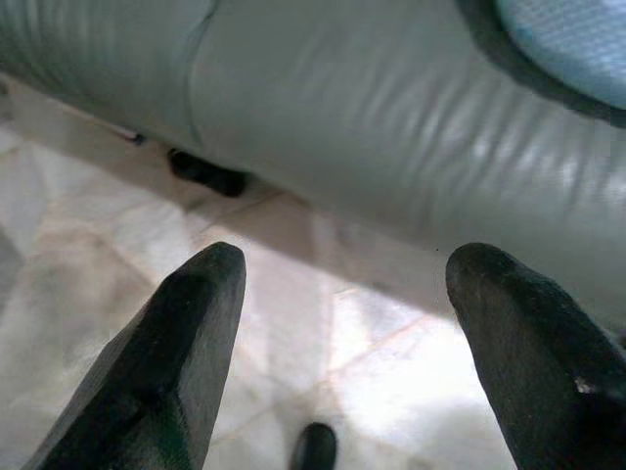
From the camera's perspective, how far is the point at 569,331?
0.063 m

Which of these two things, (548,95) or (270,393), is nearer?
(548,95)

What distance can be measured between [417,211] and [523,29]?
161mm

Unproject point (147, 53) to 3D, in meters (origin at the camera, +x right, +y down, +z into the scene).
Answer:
(-0.147, -0.156, 0.348)

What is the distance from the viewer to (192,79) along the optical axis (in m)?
0.353

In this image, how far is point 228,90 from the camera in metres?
0.349

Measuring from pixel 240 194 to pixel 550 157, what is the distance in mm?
597

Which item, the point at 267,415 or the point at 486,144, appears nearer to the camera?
the point at 486,144

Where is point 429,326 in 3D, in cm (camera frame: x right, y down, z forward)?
(21.0, 17.3, 71.7)

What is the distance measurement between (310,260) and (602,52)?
0.552 metres

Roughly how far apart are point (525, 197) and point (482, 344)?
28.0 centimetres

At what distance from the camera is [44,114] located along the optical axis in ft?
2.846

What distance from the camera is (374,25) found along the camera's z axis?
0.341m

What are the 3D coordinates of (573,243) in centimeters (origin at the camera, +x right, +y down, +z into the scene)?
(21.8, 1.1, 33.3)

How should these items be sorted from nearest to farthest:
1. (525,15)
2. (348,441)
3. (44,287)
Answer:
(525,15) < (348,441) < (44,287)

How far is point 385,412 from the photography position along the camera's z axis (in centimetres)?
68.3

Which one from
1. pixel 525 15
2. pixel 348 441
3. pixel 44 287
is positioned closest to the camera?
pixel 525 15

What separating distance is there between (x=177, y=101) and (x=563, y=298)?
369mm

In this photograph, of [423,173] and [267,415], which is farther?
[267,415]

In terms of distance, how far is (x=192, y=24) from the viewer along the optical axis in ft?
1.126

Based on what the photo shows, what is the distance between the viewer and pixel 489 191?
0.327 m

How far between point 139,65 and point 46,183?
0.639m

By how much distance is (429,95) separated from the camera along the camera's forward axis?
326mm
